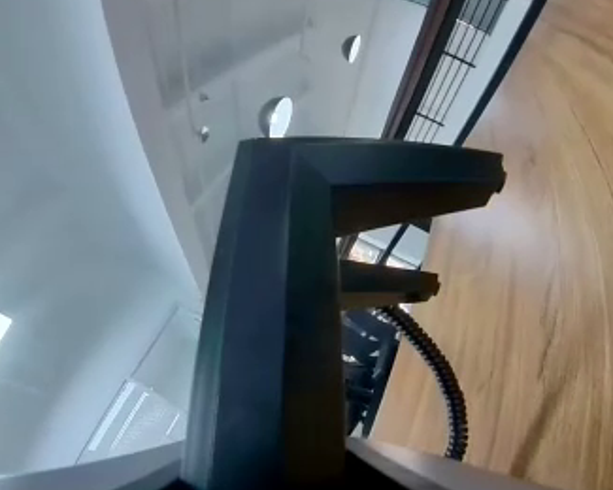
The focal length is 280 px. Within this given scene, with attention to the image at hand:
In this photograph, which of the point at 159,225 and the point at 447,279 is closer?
the point at 447,279

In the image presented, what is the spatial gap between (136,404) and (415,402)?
337.6cm

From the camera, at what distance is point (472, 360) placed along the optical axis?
1.029 ft

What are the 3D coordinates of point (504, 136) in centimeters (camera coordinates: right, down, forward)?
(41.5, -24.3, 54.3)

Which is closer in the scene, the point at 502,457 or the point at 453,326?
the point at 502,457

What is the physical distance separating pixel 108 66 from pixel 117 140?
0.573 m

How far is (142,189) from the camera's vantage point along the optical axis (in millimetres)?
2001

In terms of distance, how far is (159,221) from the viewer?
2.277 meters

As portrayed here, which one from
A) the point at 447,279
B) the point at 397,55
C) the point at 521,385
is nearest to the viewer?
the point at 521,385

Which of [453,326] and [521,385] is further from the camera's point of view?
[453,326]

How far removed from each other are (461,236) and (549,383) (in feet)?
1.398

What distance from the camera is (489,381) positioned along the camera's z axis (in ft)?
0.849

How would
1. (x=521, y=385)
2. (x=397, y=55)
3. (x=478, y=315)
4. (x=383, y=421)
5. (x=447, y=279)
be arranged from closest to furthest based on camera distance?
(x=521, y=385), (x=478, y=315), (x=383, y=421), (x=447, y=279), (x=397, y=55)

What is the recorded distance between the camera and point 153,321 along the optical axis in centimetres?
299.2

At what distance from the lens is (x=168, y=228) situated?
2275 mm

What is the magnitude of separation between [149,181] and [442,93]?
638.0 centimetres

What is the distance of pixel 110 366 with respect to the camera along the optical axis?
2645 mm

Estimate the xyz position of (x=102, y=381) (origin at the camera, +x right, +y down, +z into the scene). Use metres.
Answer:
(-2.353, 1.487, 2.553)

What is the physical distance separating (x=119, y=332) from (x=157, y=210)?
1.774 meters

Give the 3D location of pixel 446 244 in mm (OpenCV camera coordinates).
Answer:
(324, -10, 638)

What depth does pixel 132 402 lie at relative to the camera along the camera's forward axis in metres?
2.555

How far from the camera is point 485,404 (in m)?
0.243

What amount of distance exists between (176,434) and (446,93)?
7743 millimetres
